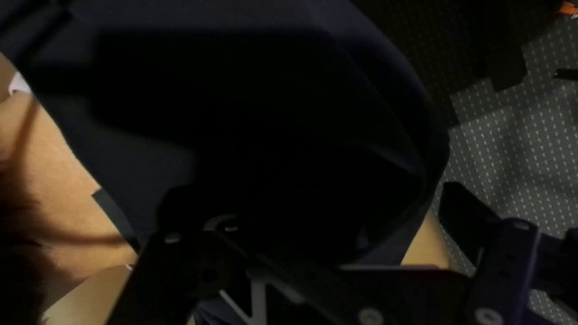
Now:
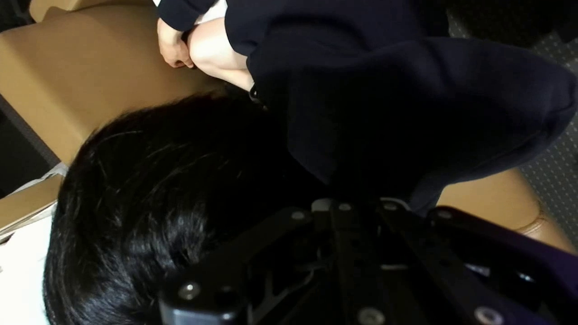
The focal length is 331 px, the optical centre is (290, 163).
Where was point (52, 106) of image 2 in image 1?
out of view
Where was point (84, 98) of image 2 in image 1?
out of view
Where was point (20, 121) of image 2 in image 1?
out of view
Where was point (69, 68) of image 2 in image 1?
out of view
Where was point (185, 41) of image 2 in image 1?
out of view
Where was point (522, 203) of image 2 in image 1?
[432, 258]
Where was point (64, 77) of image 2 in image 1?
out of view
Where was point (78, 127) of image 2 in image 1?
out of view
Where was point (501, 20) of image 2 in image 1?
[441, 54]
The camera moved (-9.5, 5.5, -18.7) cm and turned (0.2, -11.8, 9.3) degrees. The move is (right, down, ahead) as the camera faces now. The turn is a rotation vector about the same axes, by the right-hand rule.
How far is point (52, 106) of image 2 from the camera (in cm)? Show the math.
In image 1: out of view, so can't triangulate
Depth by eye ≈ 71.2 cm
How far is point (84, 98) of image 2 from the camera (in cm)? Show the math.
In image 1: out of view, so can't triangulate
Depth by eye ≈ 73.0 cm
